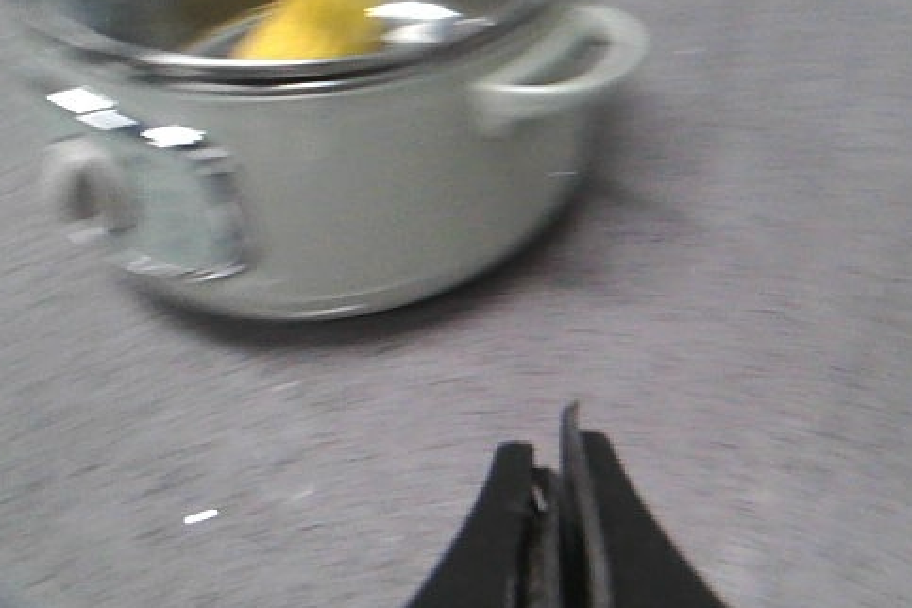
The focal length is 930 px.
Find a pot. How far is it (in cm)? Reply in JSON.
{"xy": [320, 61], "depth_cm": 31.6}
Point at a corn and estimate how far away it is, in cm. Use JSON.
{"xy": [320, 21], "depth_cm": 43.6}
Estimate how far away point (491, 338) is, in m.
0.42
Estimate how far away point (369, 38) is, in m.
0.46
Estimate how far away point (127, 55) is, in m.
0.33
